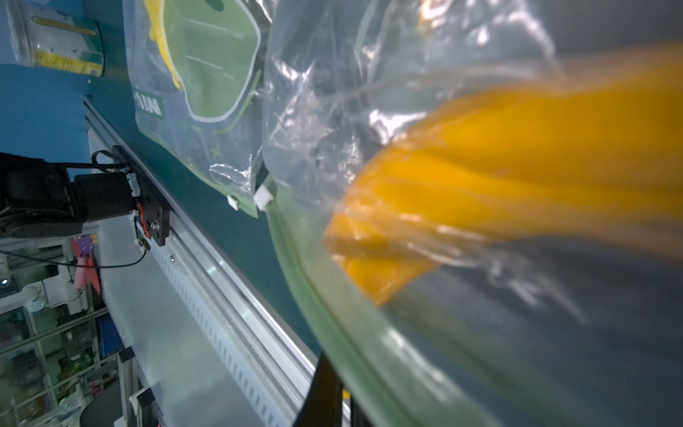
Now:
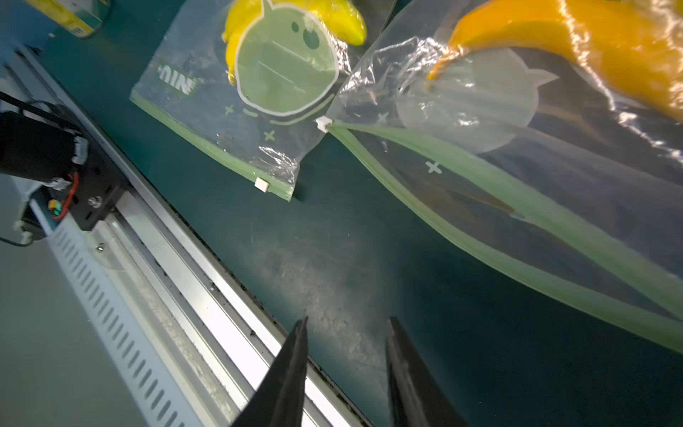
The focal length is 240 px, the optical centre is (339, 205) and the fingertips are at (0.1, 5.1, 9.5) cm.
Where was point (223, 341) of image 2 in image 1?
[258, 336]
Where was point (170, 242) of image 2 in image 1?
[205, 252]
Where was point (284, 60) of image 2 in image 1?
[207, 41]
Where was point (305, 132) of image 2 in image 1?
[245, 129]
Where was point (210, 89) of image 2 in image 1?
[169, 105]
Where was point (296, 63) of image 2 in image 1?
[217, 39]
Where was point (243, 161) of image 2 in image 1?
[211, 181]
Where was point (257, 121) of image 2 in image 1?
[203, 136]
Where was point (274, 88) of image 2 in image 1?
[207, 85]
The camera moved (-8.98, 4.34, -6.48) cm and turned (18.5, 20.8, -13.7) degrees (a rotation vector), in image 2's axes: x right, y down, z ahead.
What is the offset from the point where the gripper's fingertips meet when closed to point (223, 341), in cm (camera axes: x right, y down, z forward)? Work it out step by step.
Match in image 1: (258, 336)
Lens distortion: small
With the camera's turn undone = (258, 336) rotated by (-18.5, -20.8, 13.7) degrees = (21, 478)
Shift in x = 21 − 223 = -202 px
Pixels from centre = 21 − 339 = -318 px
Depth = (focal length × move right − pixels from centre × move ahead) / shift = (240 × (-8.98) − (-318) × (-6.48)) / (-202) = (-2155.2 − 2060.64) / (-202) = -4215.84 / (-202) = 20.9 cm
Right of the camera ≈ -10.2 cm
Down from the camera ≈ 11.1 cm
Offset = (right, down, depth) − fingertips = (-10.2, 11.1, 20.9) − (0.1, 5.1, 9.5) = (-10.3, 6.0, 11.4) cm
Between the fingers? no
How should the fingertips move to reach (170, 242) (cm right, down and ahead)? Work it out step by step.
Match in image 1: (205, 252)
Lens distortion: small
With the camera's turn undone = (205, 252) rotated by (-18.5, -20.8, 13.7) degrees = (-5, 312)
Shift in x = -5 − 170 = -175 px
Pixels from centre = -5 − 339 = -344 px
Depth = (focal length × move right − pixels from centre × move ahead) / shift = (240 × (-8.98) − (-344) × (-6.48)) / (-175) = (-2155.2 − 2229.12) / (-175) = -4384.32 / (-175) = 25.1 cm
Right of the camera ≈ -17.8 cm
Down from the camera ≈ 3.6 cm
Offset = (right, down, depth) − fingertips = (-17.8, 3.6, 25.1) − (0.1, 5.1, 9.5) = (-17.9, -1.5, 15.6) cm
Between the fingers? no
